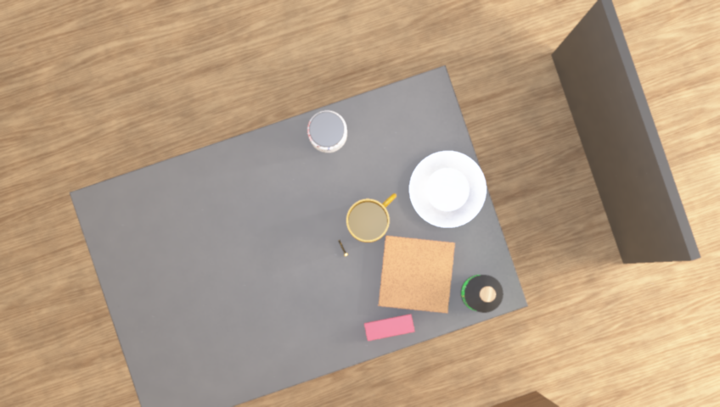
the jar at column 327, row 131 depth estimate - 3.97 meters.
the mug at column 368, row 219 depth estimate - 4.09 meters.
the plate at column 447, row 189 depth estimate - 4.09 meters.
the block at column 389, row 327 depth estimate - 4.06 meters.
